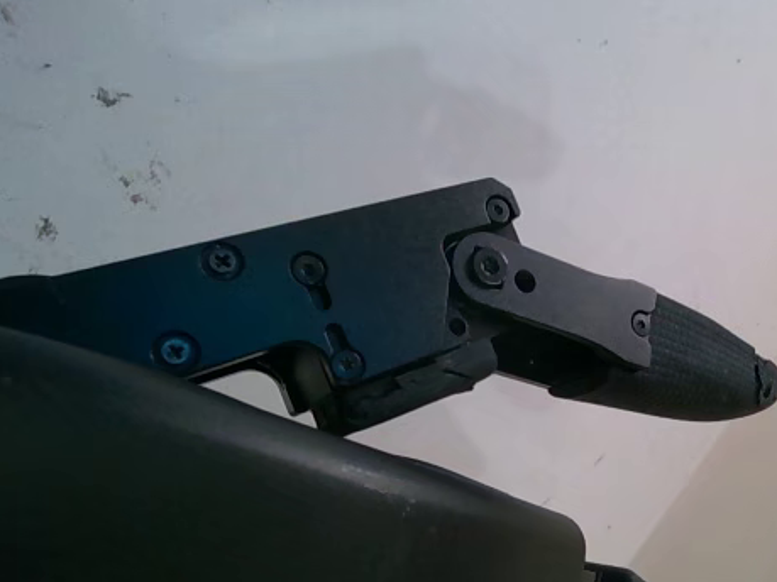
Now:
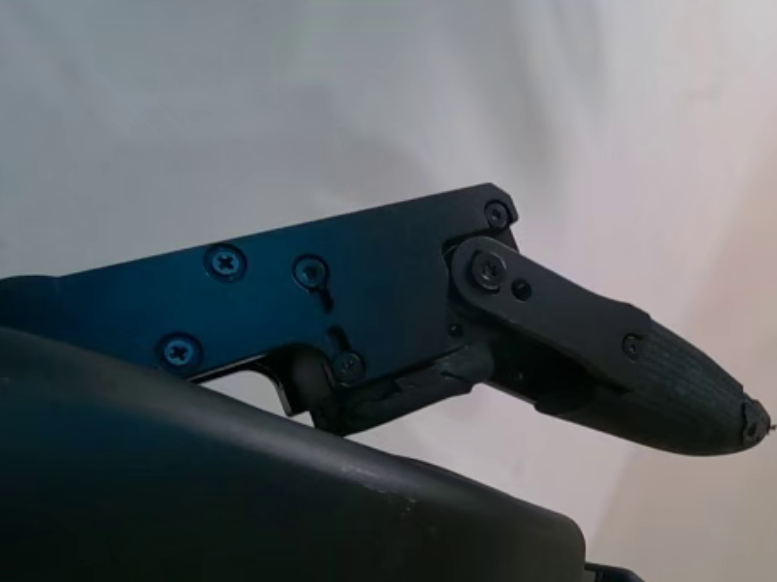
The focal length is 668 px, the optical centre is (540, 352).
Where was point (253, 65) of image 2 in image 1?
[446, 2]
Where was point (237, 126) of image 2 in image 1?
[419, 67]
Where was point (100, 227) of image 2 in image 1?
[269, 159]
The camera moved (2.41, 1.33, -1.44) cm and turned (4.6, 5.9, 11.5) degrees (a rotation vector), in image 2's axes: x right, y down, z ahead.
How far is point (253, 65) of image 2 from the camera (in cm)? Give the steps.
Match in image 1: (446, 2)
Lens distortion: small
Corrected for the turn = (446, 2) rotated by (-4.6, -5.9, -11.5) degrees = (317, 92)
Parallax in x = 317 - 253 = 64 px
Pixels from centre = 317 - 540 = -223 px
Depth = (focal length * move right - pixels from centre * move ahead) / parallax = (668 * 2.41 - (-223) * (-1.44)) / 64 = (1609.88 - 321.12) / 64 = 1288.76 / 64 = 20.1 cm
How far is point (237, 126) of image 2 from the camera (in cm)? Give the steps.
Match in image 1: (419, 67)
Lens distortion: small
Corrected for the turn = (419, 67) rotated by (-4.6, -5.9, -11.5) degrees = (302, 157)
Parallax in x = 302 - 237 = 65 px
Pixels from centre = 302 - 540 = -238 px
Depth = (focal length * move right - pixels from centre * move ahead) / parallax = (668 * 2.41 - (-238) * (-1.44)) / 65 = (1609.88 - 342.72) / 65 = 1267.16 / 65 = 19.5 cm
